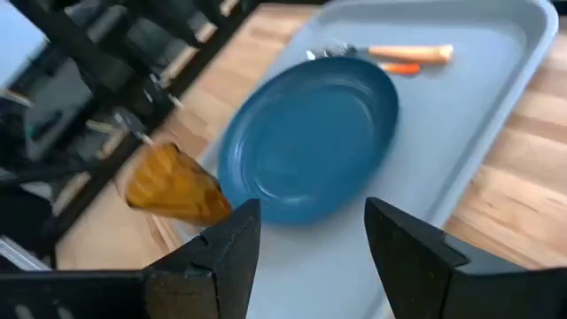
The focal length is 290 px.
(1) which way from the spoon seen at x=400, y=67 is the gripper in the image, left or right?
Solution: Left.
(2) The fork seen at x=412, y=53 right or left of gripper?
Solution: Right.
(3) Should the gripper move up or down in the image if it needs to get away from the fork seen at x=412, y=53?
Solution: Down.
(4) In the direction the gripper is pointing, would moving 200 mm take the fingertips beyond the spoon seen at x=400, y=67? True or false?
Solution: False.
